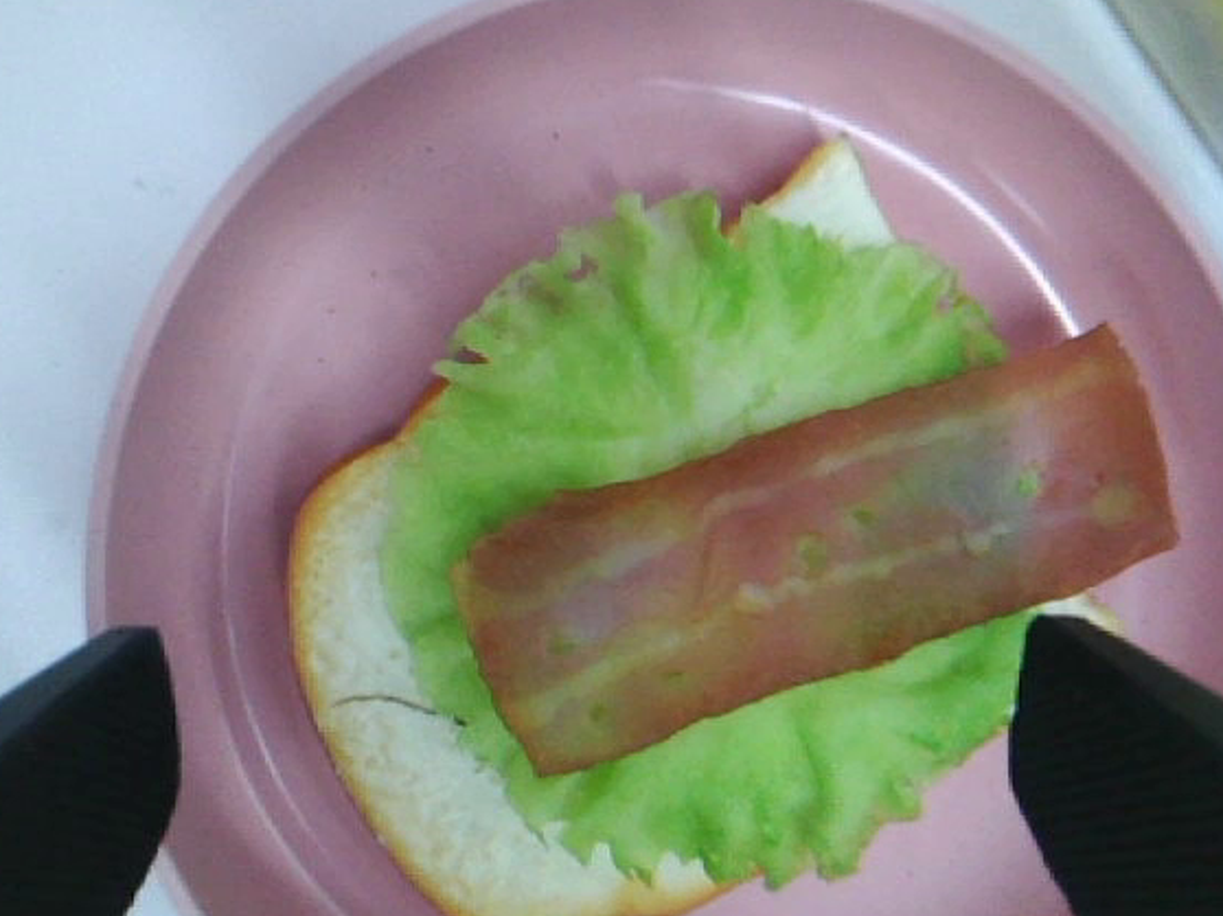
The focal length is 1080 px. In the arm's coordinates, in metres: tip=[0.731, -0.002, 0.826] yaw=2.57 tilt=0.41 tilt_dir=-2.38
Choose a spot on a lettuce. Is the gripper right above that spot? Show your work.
Lettuce: pixel (623, 353)
Going straight down, the gripper lands at: (556, 628)
Gap right in the picture ≈ 0.012 m
Gap up in the picture ≈ 0.044 m
Picture right, in the arm's axes = (cos(yaw), sin(yaw)) = (cos(2.57), sin(2.57)) = (-0.841, 0.541)
Picture up, in the arm's axes = (-sin(yaw), cos(yaw)) = (-0.541, -0.841)
Move = gap right × picture right + gap up × picture up = 0.012 × (-0.841, 0.541) + 0.044 × (-0.541, -0.841) = (-0.034, -0.031) m
Goal = tip + move = (0.731, -0.002) + (-0.034, -0.031) = (0.697, -0.033) m
Distance to move = √((-0.034)² + (-0.031)²) = 0.046 m
Lined up (within 0.02 m)? 0.046 ≥ 0.02, so no
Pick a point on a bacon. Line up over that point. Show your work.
Bacon: pixel (818, 548)
Going straight down, the gripper lands at: (556, 628)
Gap right in the picture ≈ 0.039 m
Gap up in the picture ≈ 0.013 m
Picture right, in the arm's axes = (cos(yaw), sin(yaw)) = (cos(2.57), sin(2.57)) = (-0.841, 0.541)
Picture up, in the arm's axes = (-sin(yaw), cos(yaw)) = (-0.541, -0.841)
Move = gap right × picture right + gap up × picture up = 0.039 × (-0.841, 0.541) + 0.013 × (-0.541, -0.841) = (-0.040, 0.010) m
Goal = tip + move = (0.731, -0.002) + (-0.040, 0.010) = (0.691, 0.008) m
Distance to move = √((-0.040)² + 0.010²) = 0.041 m
Lined up before the move (within 0.02 m)? 0.041 ≥ 0.02, so no
